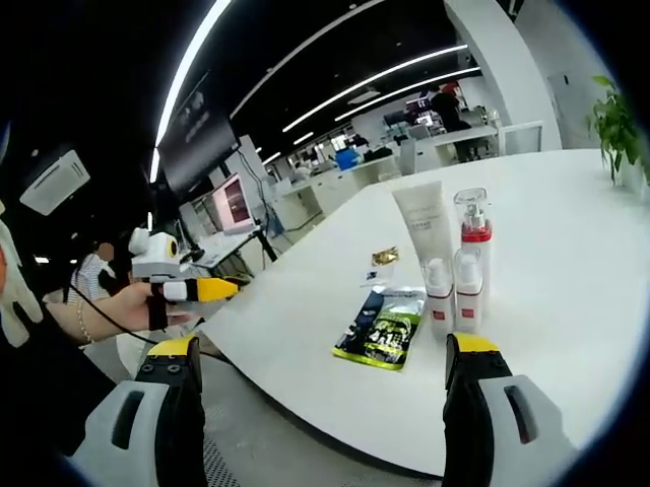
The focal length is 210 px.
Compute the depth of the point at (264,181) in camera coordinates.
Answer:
~415 centimeters.
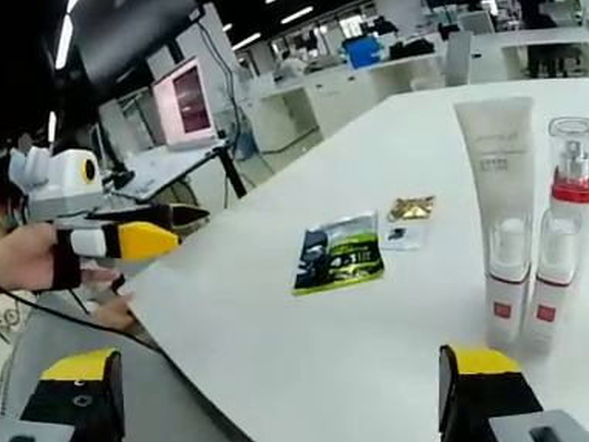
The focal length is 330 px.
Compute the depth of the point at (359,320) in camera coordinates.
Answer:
~33 centimeters.
